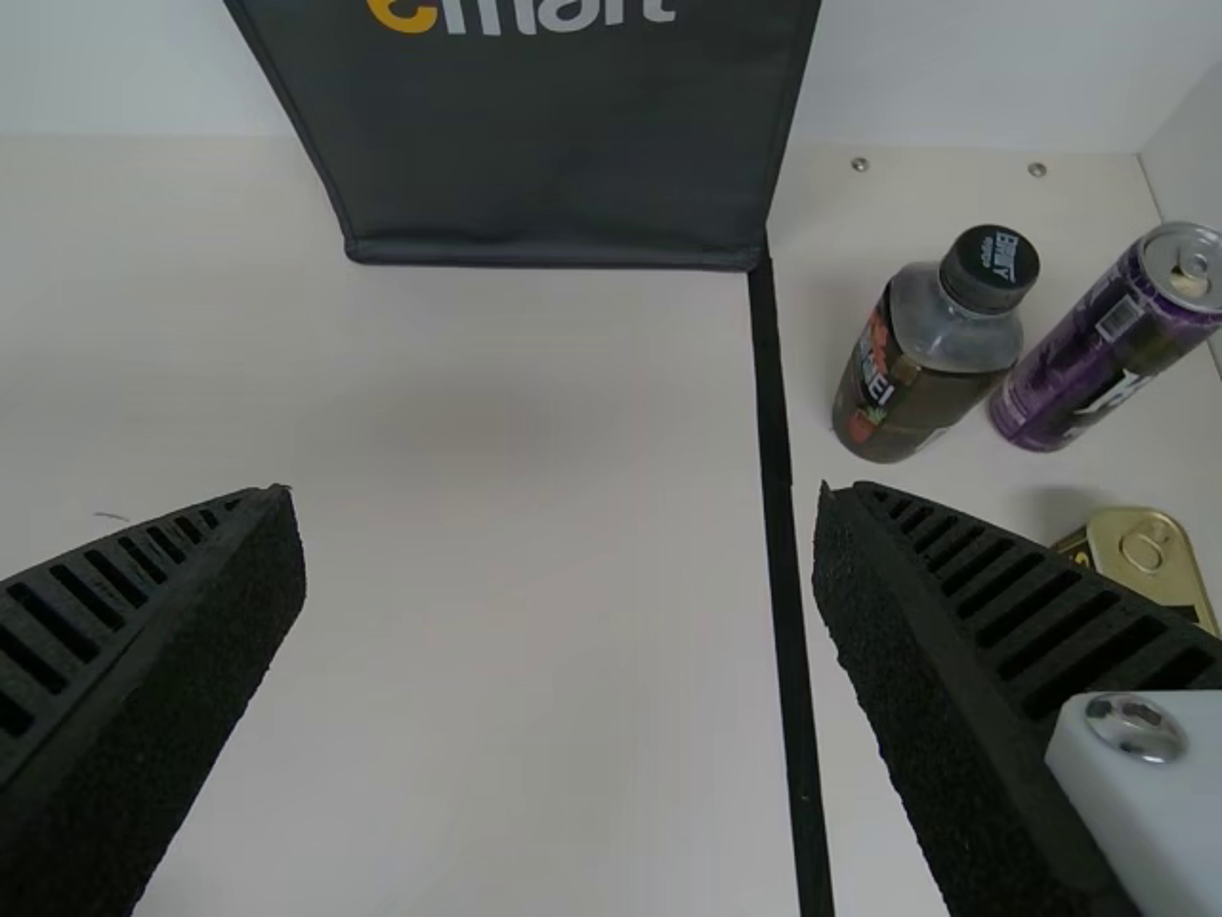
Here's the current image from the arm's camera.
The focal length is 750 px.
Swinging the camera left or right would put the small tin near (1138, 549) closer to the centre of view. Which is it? right
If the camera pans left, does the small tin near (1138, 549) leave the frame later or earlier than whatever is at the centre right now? earlier
